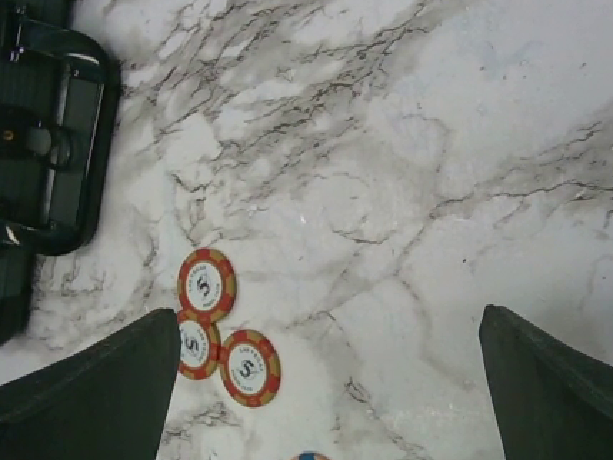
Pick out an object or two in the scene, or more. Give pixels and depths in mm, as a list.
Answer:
- briefcase handle [107,132]: 351 mm
- white marbled worktop [535,116]: 202 mm

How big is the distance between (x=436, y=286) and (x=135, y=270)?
196 mm

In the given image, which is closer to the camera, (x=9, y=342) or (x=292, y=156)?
(x=292, y=156)

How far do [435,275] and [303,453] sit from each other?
0.373ft

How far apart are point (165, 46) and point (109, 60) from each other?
4.0cm

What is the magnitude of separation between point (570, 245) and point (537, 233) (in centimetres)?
1.2

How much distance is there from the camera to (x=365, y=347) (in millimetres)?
248

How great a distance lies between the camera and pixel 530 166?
20.3 cm

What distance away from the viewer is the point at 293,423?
0.274 m

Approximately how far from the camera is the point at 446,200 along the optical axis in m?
0.224

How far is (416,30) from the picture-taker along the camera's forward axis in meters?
0.230

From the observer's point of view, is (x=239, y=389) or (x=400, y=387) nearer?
(x=400, y=387)

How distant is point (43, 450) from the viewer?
0.086 metres

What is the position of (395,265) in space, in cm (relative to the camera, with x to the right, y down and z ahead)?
(3.8, 1.5, 23.8)

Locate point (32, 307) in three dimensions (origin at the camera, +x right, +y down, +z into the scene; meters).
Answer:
(-0.197, 0.057, 0.418)

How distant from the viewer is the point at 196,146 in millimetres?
310

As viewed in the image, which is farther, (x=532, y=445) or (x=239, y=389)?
(x=239, y=389)

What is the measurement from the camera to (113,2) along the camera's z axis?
1.152 feet
